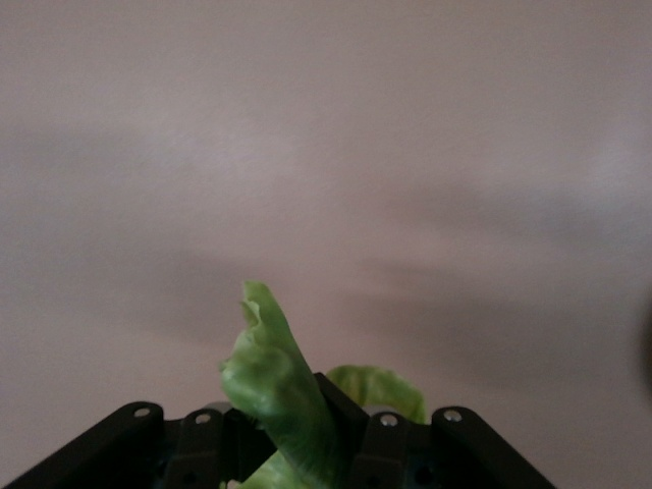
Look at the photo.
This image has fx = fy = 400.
The point at (418, 316) lies at roughly 310 millimeters from the camera.
Going straight from the point at (607, 65) to the point at (34, 261) covers 471 millimeters.
From where the picture was taken, the point at (434, 160) is about 293 millimeters away.
The vector from the point at (366, 82) to the point at (593, 248) has a length of 209 millimeters.
